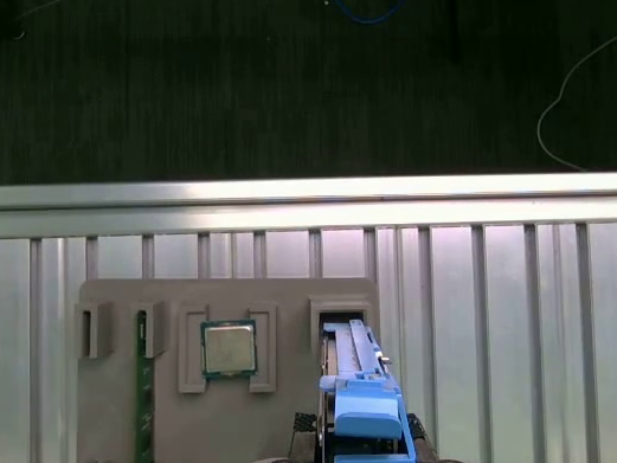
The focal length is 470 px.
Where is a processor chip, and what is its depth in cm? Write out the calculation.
Location: (229, 349)
Endpoints: (227, 320), (231, 377)
Size in the image = √((231 − 227)² + (377 − 320)²) = 57 px
True size ≈ 3.8 cm
Depth = focal length × true size / size in the image = 470 × 3.8 / 57 = 31.3 cm
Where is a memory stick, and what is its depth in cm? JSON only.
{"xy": [142, 403], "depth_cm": 30.1}
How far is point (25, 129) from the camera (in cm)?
113.9
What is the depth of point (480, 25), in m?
1.203
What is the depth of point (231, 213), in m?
0.335
